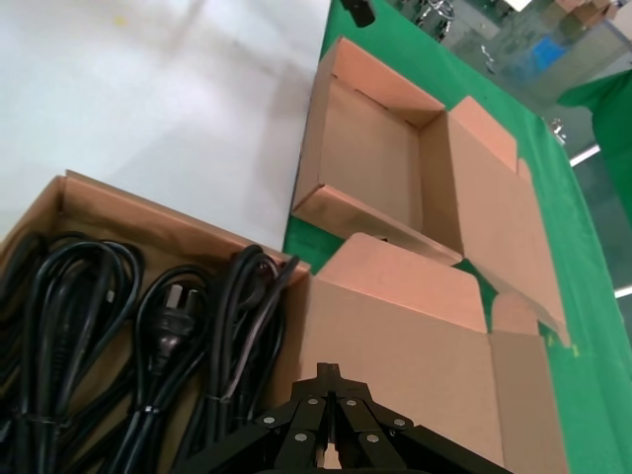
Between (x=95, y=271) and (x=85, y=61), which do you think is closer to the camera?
(x=95, y=271)

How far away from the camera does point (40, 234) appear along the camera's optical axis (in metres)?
0.23

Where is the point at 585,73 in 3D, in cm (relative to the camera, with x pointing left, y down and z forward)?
(-301.1, -186.7, 431.0)

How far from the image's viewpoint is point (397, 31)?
69.4 centimetres

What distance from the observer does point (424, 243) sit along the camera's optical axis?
0.38 m

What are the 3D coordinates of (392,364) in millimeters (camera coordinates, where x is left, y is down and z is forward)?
(-56, 94, 289)

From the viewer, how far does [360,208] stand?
1.137 ft

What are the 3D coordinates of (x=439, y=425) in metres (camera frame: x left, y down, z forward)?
(-0.090, 0.137, 0.283)

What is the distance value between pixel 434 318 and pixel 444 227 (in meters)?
0.15

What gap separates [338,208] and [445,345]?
5.81 inches

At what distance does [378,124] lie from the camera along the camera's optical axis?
20.42 inches

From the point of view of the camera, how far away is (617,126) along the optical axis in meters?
1.98

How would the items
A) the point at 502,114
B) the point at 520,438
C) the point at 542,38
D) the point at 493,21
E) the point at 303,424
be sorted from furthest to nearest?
1. the point at 542,38
2. the point at 493,21
3. the point at 502,114
4. the point at 520,438
5. the point at 303,424

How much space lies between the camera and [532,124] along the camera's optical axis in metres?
0.82

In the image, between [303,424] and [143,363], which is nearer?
[303,424]

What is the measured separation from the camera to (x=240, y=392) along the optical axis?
25.5 centimetres

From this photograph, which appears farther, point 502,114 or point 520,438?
point 502,114

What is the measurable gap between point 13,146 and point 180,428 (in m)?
0.23

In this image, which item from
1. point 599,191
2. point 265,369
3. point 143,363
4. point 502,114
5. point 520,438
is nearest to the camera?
point 143,363

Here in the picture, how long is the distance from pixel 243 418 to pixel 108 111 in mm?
274

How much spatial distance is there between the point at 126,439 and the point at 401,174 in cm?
40.7

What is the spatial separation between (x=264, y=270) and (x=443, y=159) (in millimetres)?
326

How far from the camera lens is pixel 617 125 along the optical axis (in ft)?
6.49
